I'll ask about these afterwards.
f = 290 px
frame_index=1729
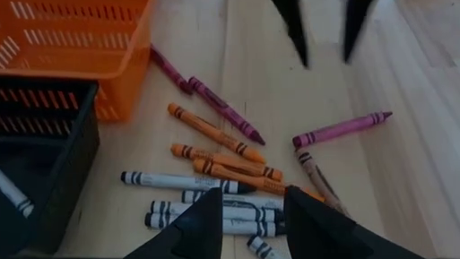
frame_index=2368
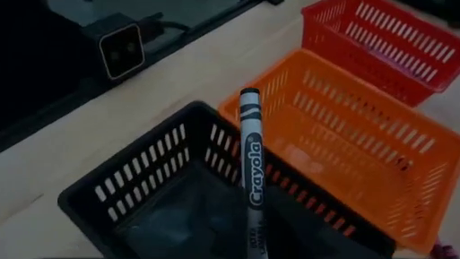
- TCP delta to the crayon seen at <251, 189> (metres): 0.002 to the left, 0.008 up, 0.007 back
